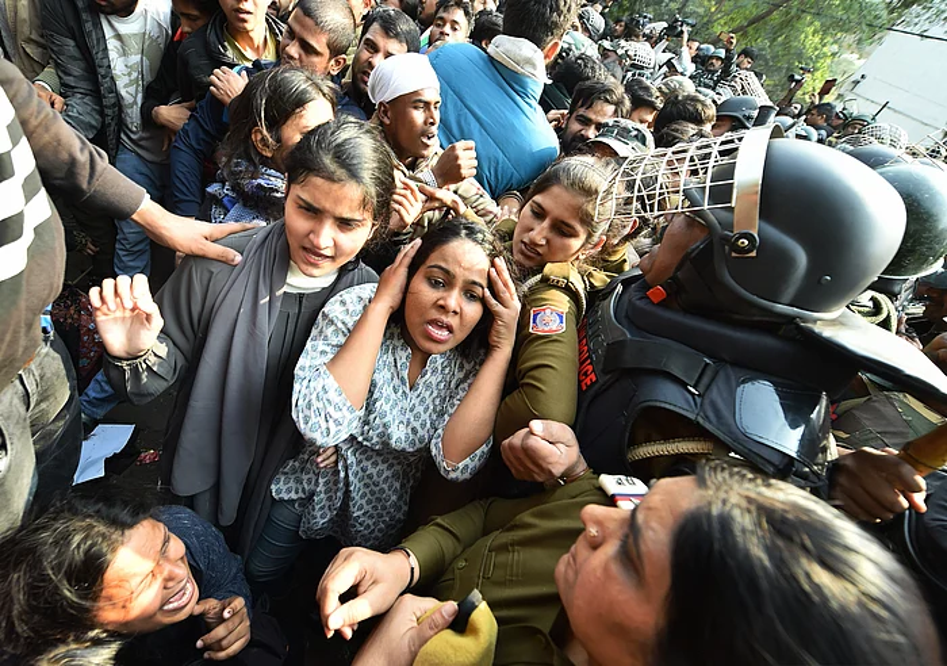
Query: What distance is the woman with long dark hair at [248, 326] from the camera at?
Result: 118.1 centimeters
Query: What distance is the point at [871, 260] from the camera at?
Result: 97.6 centimeters
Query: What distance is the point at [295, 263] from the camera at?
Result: 121.6 centimeters
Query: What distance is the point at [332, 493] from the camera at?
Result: 124.2 centimeters
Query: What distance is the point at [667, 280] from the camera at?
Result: 114.7 centimeters
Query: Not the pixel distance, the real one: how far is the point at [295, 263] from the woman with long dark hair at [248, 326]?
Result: 16.0 centimeters
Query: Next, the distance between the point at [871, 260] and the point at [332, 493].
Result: 109.4 centimeters
